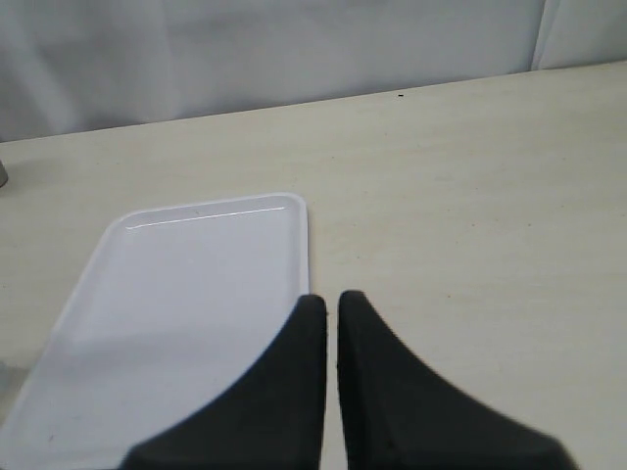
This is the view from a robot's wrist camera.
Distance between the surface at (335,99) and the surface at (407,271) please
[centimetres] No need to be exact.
Looks like 36 cm.
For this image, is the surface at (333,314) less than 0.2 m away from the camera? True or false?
false
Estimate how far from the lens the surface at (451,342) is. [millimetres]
Approximately 324 mm.
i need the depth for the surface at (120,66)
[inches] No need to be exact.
Maybe 25 in.
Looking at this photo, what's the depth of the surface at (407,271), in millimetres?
The surface at (407,271) sits about 382 mm away.
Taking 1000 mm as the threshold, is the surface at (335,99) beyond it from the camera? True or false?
false
